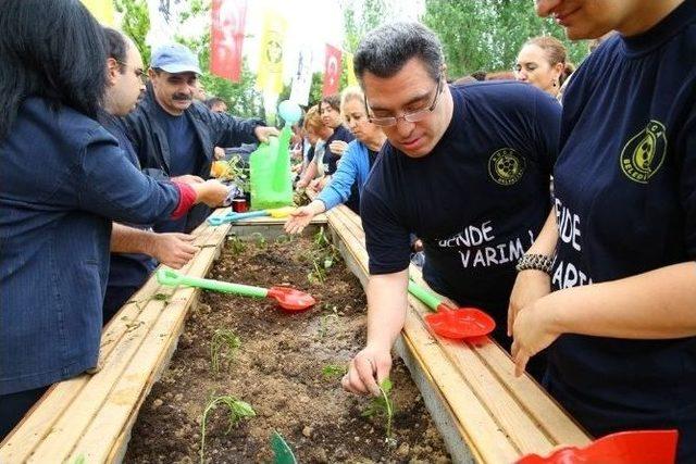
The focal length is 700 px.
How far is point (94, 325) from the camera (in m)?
1.331
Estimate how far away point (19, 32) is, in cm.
119.4
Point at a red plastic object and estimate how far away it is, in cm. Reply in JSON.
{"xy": [460, 322], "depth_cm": 146.4}
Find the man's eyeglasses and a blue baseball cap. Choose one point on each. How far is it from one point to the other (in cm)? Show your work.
Man's eyeglasses: at (409, 114), depth ≈ 132.3 cm
Blue baseball cap: at (175, 59), depth ≈ 249.7 cm
Difference across the image ≈ 82.9 cm
Depth difference = 249.7 - 132.3 = 117.4 cm
Straight-line distance = √(difference across the image² + depth difference²) = √(82.9² + 117.4²) = 143.7 cm
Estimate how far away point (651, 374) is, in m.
1.016
